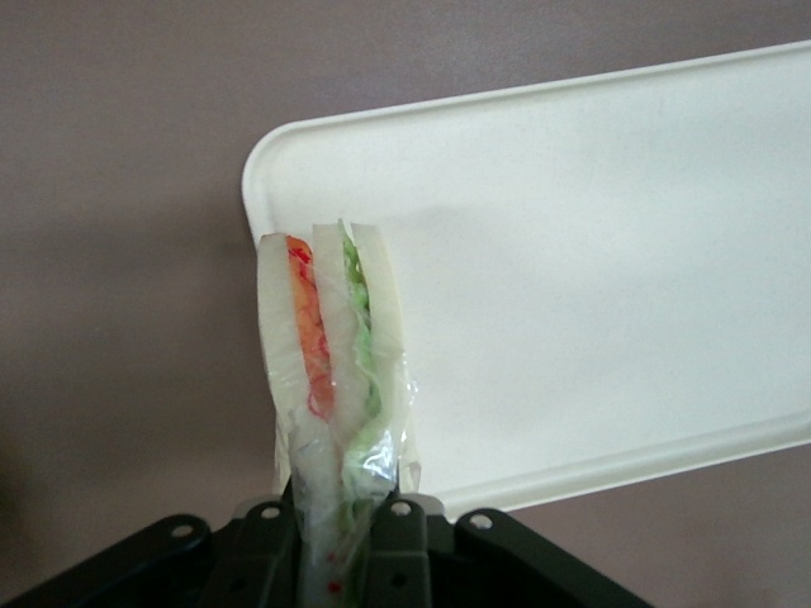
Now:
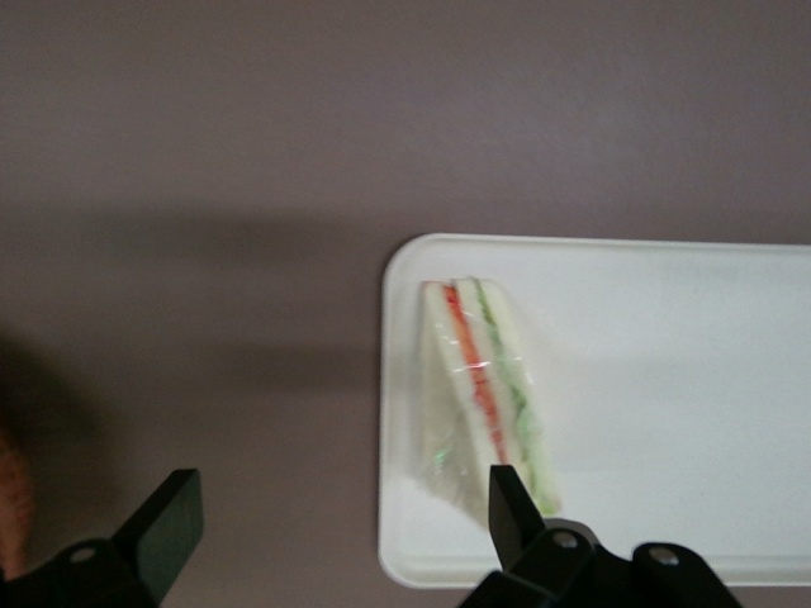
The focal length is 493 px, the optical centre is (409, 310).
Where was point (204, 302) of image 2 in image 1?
[36, 272]
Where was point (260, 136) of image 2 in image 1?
[31, 43]
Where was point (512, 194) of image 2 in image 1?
[370, 61]
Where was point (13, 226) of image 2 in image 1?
out of view
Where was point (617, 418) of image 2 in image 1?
[557, 308]
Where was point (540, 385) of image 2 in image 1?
[460, 288]
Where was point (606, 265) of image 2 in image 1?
[503, 128]
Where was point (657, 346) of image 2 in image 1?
[583, 214]
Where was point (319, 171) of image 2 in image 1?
[125, 78]
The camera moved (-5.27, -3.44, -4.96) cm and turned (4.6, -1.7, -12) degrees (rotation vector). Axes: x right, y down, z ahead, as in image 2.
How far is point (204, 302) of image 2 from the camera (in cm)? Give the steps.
Same point in image 1: (36, 272)
Lens distortion: small
With the camera's turn undone = (36, 272) rotated by (-4.6, 1.7, 12) degrees = (73, 239)
Parallax in x = 73 − 204 = -131 px
Pixels from centre = 73 − 409 = -336 px
Depth = (focal length × move right − pixels from centre × move ahead) / parallax = (493 × (-5.27) − (-336) × (-4.96)) / (-131) = (-2598.11 − 1666.56) / (-131) = -4264.67 / (-131) = 32.6 cm
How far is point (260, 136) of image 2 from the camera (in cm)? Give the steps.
Same point in image 1: (31, 43)
Lens distortion: small
With the camera's turn undone = (31, 43) rotated by (-4.6, 1.7, 12) degrees = (125, 31)
Parallax in x = 125 − 260 = -135 px
Pixels from centre = 125 − 409 = -284 px
Depth = (focal length × move right − pixels from centre × move ahead) / parallax = (493 × (-5.27) − (-284) × (-4.96)) / (-135) = (-2598.11 − 1408.64) / (-135) = -4006.75 / (-135) = 29.7 cm
